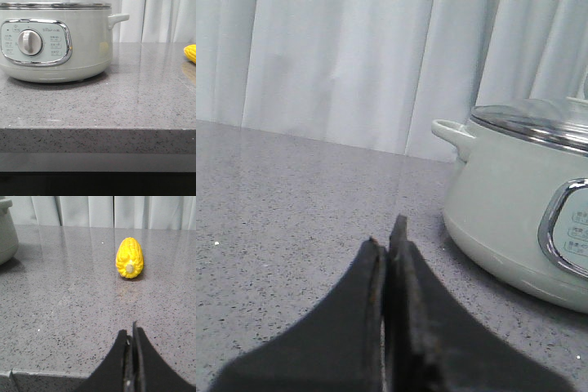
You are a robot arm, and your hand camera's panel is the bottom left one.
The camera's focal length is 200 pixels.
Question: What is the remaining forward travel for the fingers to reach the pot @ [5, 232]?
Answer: 277 millimeters.

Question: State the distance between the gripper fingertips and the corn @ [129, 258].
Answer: 236 millimeters.

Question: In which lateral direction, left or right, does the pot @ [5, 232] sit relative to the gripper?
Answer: Left.

